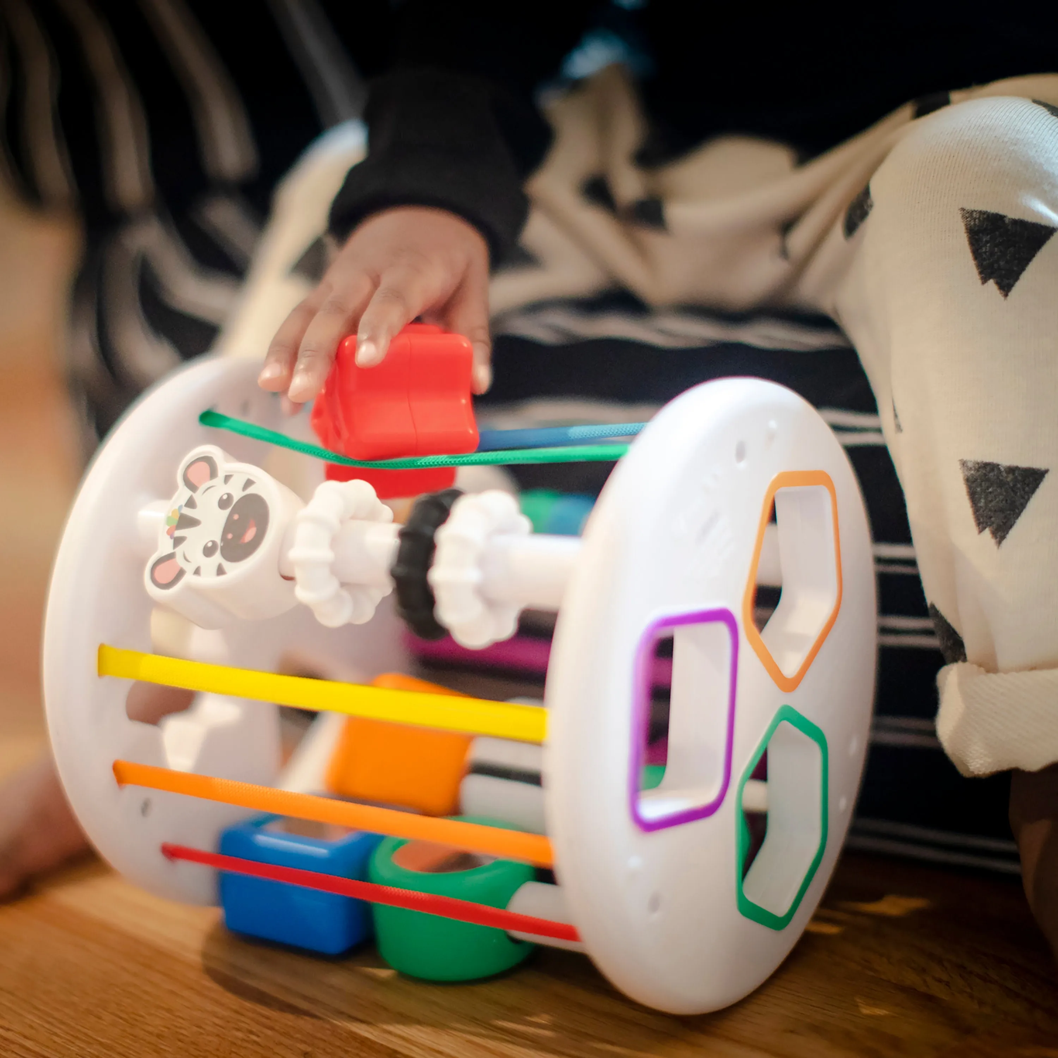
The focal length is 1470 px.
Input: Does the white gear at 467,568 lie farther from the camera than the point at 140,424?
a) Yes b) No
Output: b)
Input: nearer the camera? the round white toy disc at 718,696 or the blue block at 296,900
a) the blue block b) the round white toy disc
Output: b)
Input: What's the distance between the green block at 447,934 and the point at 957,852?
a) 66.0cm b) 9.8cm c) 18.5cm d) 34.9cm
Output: c)
